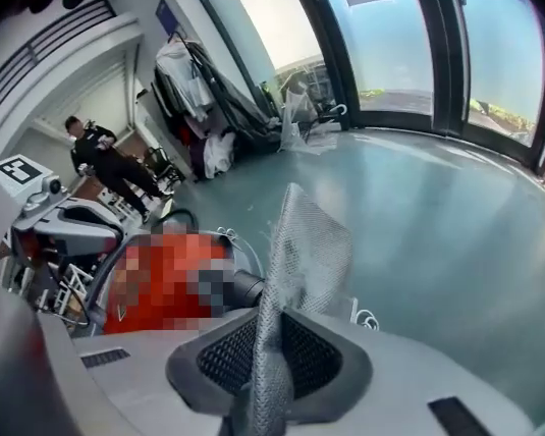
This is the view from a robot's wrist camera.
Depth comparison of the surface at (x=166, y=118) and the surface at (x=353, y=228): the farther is the surface at (x=166, y=118).
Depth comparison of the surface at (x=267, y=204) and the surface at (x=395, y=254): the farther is the surface at (x=267, y=204).
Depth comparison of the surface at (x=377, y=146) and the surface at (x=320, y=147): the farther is the surface at (x=320, y=147).
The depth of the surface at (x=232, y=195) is 1.141 meters.
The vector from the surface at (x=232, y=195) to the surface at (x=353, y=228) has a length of 0.876 meters.
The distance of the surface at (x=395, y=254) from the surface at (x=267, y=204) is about 0.668 meters.
